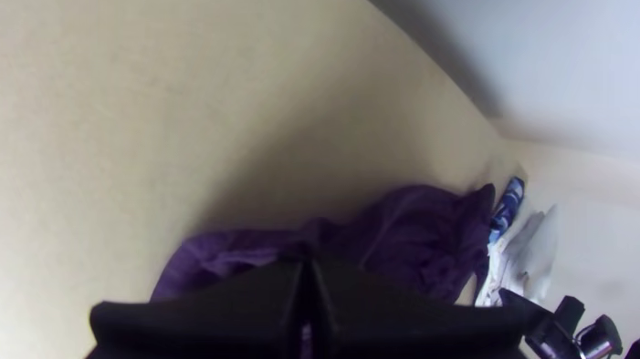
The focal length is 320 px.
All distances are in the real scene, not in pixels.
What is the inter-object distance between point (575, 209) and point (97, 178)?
1.335 m

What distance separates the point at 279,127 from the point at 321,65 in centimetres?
6.3

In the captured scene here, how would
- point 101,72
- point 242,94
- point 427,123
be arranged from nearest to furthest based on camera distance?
point 101,72, point 242,94, point 427,123

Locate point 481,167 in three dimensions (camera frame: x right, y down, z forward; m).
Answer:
(0.272, -0.020, 0.482)

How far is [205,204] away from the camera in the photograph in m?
0.197

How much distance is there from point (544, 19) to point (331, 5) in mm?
375

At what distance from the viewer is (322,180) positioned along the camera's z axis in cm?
25.9

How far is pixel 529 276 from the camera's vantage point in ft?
1.443

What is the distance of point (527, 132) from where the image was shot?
894 millimetres

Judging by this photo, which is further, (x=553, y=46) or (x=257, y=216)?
(x=553, y=46)

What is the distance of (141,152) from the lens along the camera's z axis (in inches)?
6.48

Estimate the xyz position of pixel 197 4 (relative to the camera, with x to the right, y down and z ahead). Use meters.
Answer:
(-0.077, -0.112, 0.167)

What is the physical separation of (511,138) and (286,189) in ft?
3.643

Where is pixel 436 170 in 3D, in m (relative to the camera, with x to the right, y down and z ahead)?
(0.148, -0.011, 0.379)

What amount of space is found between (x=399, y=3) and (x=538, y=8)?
0.239 meters

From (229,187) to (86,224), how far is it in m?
0.099

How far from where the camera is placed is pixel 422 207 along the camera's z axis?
1.149ft

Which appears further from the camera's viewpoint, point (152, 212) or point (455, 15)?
point (455, 15)

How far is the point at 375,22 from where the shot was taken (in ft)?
0.885

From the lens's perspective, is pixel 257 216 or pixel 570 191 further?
pixel 570 191

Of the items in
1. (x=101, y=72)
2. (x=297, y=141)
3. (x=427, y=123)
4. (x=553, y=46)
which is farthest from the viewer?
(x=553, y=46)

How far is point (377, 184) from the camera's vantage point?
30.6cm

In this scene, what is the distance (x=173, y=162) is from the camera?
0.179m
